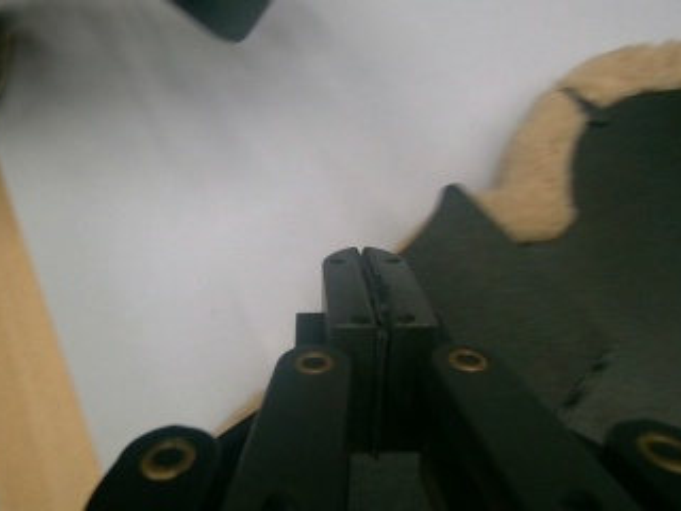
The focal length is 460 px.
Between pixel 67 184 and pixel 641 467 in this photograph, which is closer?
pixel 641 467

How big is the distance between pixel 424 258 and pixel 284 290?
5.5 cm

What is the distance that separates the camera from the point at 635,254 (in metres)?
0.181

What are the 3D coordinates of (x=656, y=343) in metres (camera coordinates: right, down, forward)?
(0.114, 0.032, 0.171)

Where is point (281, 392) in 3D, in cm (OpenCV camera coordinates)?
(-0.8, 1.9, 6.5)

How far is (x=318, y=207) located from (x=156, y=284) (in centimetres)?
7.3

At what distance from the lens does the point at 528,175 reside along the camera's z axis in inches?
7.32

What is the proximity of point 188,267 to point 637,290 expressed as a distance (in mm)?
173

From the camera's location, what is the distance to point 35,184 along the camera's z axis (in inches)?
7.94

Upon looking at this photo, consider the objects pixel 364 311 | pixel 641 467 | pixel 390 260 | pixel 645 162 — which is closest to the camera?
pixel 641 467

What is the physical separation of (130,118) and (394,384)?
0.190 m

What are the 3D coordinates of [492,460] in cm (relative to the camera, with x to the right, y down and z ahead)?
(1.7, 2.3, 5.3)

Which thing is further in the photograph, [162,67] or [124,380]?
[162,67]

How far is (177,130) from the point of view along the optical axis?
208 mm

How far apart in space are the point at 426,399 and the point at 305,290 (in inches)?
4.37

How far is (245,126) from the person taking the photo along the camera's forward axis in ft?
0.682

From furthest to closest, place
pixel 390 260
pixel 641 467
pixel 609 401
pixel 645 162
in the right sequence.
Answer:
pixel 645 162, pixel 609 401, pixel 390 260, pixel 641 467

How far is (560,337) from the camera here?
0.159 meters

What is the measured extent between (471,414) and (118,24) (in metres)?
0.255

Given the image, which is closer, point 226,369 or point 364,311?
point 364,311

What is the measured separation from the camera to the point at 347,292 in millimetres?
90

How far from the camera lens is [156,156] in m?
0.204

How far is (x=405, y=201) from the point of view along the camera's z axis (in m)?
0.194
